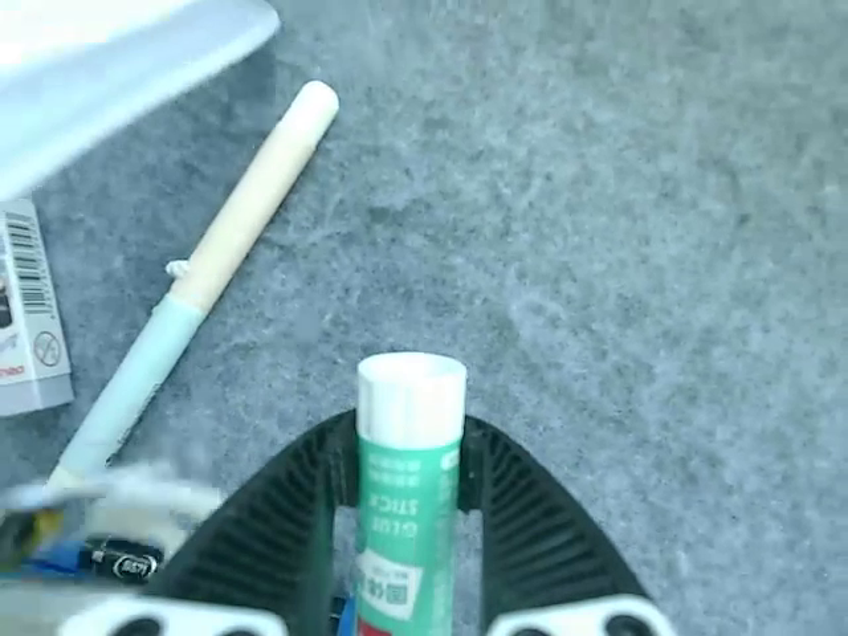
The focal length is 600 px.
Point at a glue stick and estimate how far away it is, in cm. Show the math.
Location: (408, 504)
Endpoints: (359, 494), (457, 495)
Size in pixels = sqrt((457 - 359)^2 + (495 - 494)^2) = 98 px
Real size ≈ 1.9 cm
Distance from the camera = focal length * real size / size in pixels = 600 * 1.9 / 98 = 11.6 cm
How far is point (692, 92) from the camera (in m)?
0.174
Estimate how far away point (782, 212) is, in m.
0.174
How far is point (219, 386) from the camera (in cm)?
17.4
